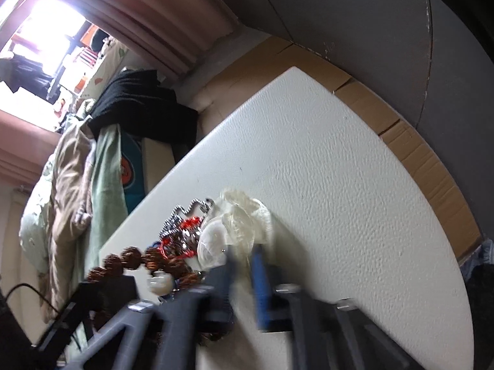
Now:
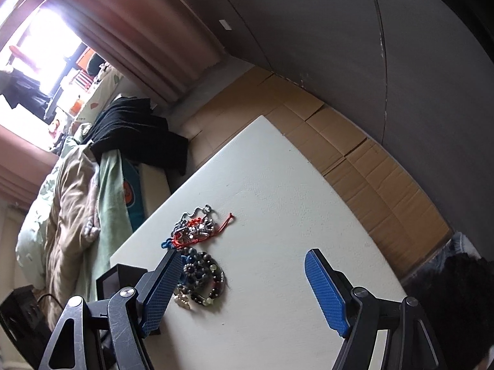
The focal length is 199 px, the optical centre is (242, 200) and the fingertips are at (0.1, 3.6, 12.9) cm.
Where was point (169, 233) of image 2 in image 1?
[158, 233]
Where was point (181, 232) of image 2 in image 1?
[172, 237]
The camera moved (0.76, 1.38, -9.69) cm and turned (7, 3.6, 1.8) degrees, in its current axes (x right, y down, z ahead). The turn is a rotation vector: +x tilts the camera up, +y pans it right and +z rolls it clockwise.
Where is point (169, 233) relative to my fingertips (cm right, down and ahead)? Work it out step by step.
Same point in image 1: (158, 233)
Lens distortion: small
With the camera's turn undone = (158, 233) rotated by (-7, -3.6, -1.8) degrees = (142, 263)
Disparity in y = 263 - 233 = 30 px
Pixels from centre = 263 - 200 = 63 px
Depth = (focal length * move down - pixels from centre * move ahead) / disparity = (199 * 1.38 - 63 * (-9.69)) / 30 = (274.62 - (-610.47)) / 30 = 885.09 / 30 = 29.5 cm
Right of the camera ≈ -11.5 cm
Down from the camera ≈ 5.1 cm
From the fingertips = (right, down, depth) - fingertips = (-11.5, 5.1, 29.5) - (0.1, 3.6, 12.9) = (-11.6, 1.5, 16.6) cm
Between the fingers? no
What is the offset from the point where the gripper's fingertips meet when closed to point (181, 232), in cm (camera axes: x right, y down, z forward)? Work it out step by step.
Same point in image 1: (172, 237)
Lens distortion: small
With the camera's turn undone = (172, 237) rotated by (-7, -3.6, -1.8) degrees = (157, 267)
Disparity in y = 267 - 232 = 35 px
Pixels from centre = 267 - 200 = 67 px
Depth = (focal length * move down - pixels from centre * move ahead) / disparity = (199 * 1.38 - 67 * (-9.69)) / 35 = (274.62 - (-649.23)) / 35 = 923.85 / 35 = 26.4 cm
Right of the camera ≈ -8.4 cm
Down from the camera ≈ 4.4 cm
From the fingertips = (right, down, depth) - fingertips = (-8.4, 4.4, 26.4) - (0.1, 3.6, 12.9) = (-8.5, 0.8, 13.5) cm
Between the fingers? no
